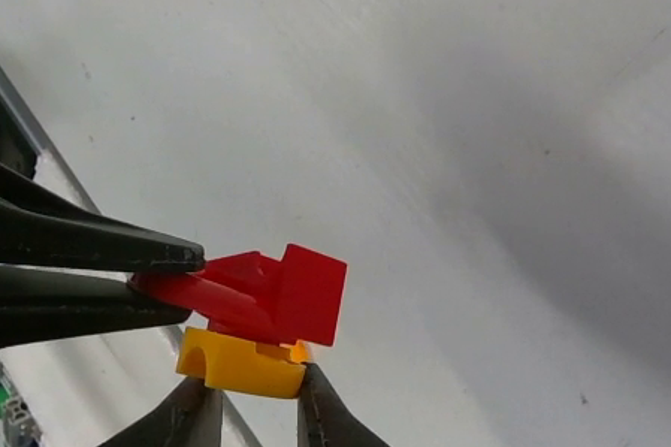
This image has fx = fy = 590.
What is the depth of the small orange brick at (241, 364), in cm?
12.7
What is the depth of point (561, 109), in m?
0.15
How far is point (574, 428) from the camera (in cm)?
18.2
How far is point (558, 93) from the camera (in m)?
0.15
